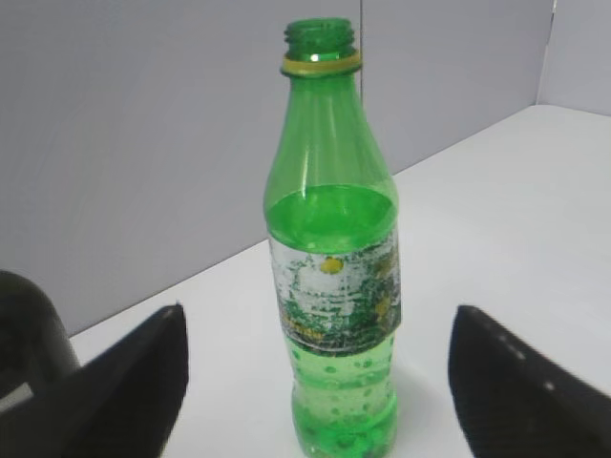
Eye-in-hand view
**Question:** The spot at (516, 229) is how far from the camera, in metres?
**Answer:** 0.491 m

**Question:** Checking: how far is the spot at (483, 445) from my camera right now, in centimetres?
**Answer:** 10.0 cm

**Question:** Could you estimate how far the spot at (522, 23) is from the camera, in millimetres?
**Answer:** 690 mm

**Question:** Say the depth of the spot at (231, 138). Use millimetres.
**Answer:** 440 mm

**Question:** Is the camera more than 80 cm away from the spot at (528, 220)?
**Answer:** Nope

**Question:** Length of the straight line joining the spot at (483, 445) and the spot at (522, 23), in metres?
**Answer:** 0.730 m

